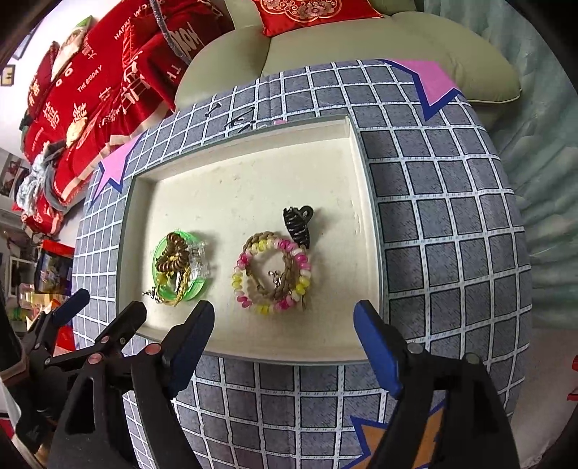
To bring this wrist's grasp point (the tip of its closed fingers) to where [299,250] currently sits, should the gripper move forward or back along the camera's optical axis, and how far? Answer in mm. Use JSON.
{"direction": "forward", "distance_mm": 45}

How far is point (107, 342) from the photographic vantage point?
0.10m

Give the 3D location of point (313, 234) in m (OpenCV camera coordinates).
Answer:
(0.026, -0.011, 0.193)

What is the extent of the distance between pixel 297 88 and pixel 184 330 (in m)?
0.29

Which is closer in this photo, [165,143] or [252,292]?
[252,292]

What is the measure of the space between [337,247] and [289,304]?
6.2 cm

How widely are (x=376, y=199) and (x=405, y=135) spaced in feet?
0.29

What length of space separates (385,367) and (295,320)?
11.4 centimetres

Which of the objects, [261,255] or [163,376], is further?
[261,255]

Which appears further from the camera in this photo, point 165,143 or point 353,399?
point 165,143

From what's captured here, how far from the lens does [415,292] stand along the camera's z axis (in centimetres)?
16.1

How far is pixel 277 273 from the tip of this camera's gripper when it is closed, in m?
0.07

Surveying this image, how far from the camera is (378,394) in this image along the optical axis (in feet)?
0.49

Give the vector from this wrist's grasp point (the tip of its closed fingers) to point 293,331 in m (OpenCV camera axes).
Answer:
(0.007, 0.036, 0.052)

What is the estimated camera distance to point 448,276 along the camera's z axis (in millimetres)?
154

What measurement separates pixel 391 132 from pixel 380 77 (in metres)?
0.10

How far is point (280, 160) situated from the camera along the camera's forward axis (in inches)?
8.59

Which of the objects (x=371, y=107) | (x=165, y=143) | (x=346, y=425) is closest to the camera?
(x=346, y=425)

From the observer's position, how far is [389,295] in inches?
6.55

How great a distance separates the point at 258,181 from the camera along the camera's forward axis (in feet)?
0.72

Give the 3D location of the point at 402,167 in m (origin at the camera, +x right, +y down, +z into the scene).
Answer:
(0.116, -0.077, 0.185)

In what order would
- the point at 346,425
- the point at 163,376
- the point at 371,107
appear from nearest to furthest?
1. the point at 163,376
2. the point at 346,425
3. the point at 371,107

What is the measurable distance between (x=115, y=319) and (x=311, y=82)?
1.092 ft

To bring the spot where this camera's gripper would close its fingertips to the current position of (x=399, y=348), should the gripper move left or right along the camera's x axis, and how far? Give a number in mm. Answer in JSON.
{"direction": "right", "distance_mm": 46}

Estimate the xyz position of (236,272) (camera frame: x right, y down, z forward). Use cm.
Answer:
(-4.2, 2.3, 19.1)

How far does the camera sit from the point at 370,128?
0.20 metres

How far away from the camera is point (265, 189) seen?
215mm
